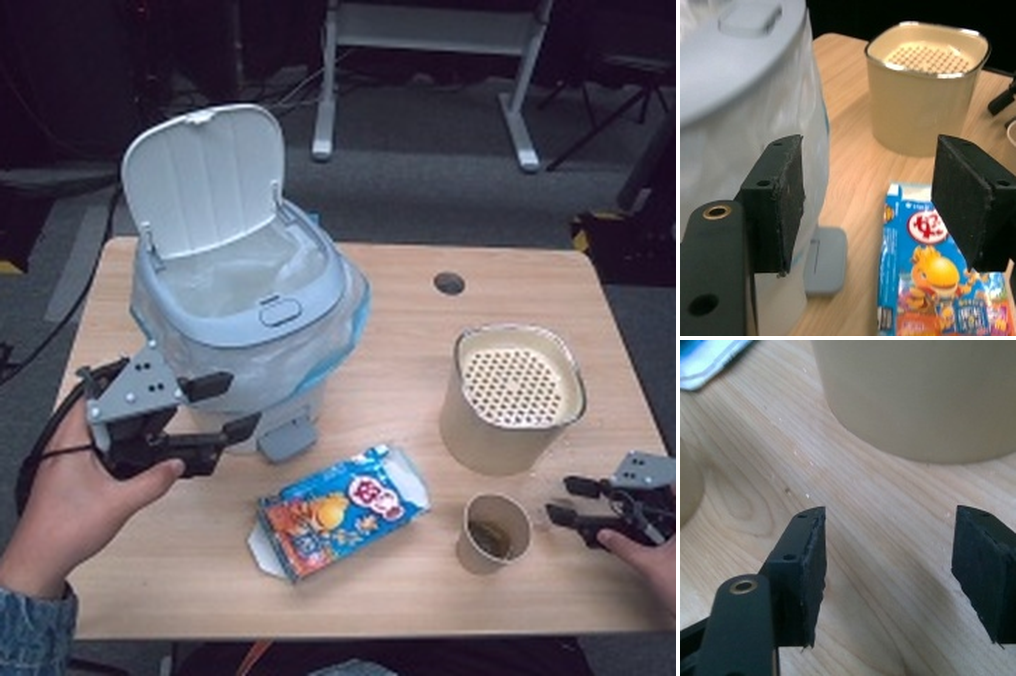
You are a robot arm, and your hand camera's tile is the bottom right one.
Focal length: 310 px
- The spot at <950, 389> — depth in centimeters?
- around 11.0 cm
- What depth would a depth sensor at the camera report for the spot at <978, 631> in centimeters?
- around 10.5 cm
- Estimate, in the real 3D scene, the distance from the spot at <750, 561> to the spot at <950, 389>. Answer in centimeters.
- around 10.3 cm
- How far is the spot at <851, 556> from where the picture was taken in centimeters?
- around 12.4 cm
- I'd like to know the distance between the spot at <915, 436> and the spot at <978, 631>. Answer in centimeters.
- around 8.3 cm
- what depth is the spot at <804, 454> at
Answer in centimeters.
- around 15.4 cm
